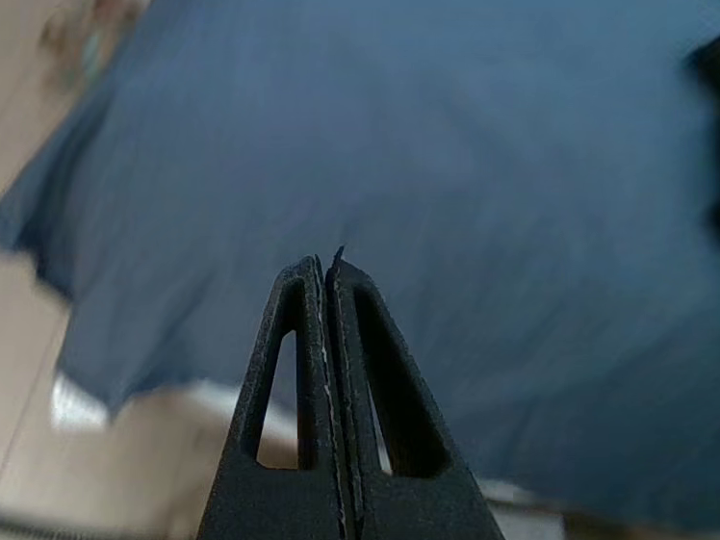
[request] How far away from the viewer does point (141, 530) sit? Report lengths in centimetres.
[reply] roughly 64.9 centimetres
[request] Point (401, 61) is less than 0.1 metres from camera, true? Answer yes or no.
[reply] no
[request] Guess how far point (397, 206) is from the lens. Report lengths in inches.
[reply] roughly 12.2 inches
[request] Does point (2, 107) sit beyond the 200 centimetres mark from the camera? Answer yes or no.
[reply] no
